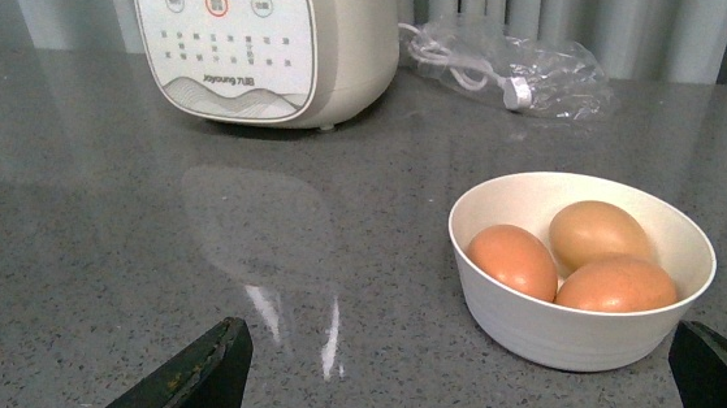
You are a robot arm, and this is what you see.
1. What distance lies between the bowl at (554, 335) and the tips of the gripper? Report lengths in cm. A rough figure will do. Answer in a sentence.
The distance from the fingertips to the bowl is 12 centimetres.
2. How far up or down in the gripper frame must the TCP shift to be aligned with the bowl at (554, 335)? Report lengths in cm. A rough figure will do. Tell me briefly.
Go 7 centimetres down.
